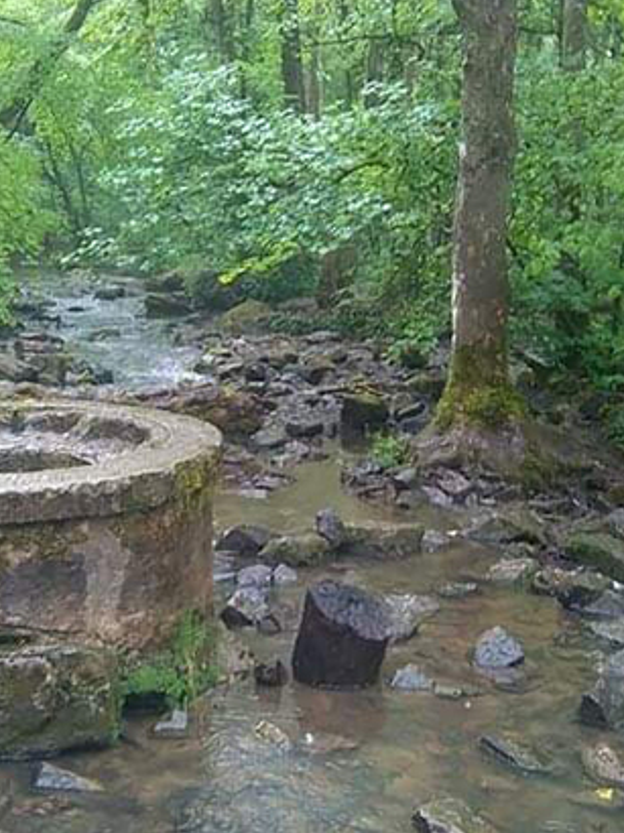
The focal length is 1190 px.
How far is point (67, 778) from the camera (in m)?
5.02
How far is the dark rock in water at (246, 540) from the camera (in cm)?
826.6
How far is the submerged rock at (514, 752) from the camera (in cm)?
539.1
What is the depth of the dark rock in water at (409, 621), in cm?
727.7
